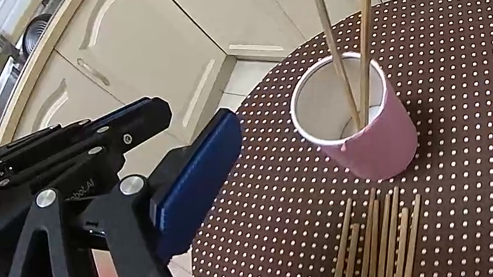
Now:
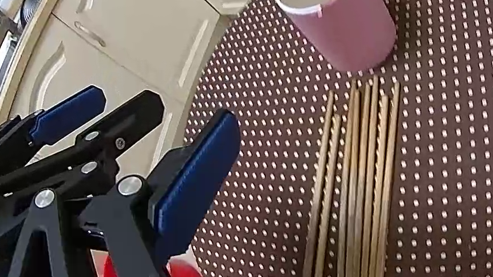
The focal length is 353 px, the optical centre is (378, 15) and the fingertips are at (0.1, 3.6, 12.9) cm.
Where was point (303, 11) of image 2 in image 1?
[325, 142]
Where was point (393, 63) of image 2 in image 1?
[414, 174]
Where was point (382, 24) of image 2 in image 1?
[404, 140]
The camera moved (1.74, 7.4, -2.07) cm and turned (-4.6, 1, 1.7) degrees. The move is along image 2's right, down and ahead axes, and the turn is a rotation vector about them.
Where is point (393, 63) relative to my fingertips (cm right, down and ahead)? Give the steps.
Match in image 1: (414, 174)
Lens distortion: too large to triangulate
Estimated depth ≈ 33.4 cm
Right of the camera = (x − centre x) × depth / focal length = (393 − 378) × 33.4 / 353 = 1.4 cm
Down from the camera = (y − centre y) × depth / focal length = (63 − 15) × 33.4 / 353 = 4.5 cm
From the fingertips = (right, down, depth) − fingertips = (1.4, 4.5, 33.4) − (0.1, 3.6, 12.9) = (1.3, 0.9, 20.5) cm
Between the fingers? no
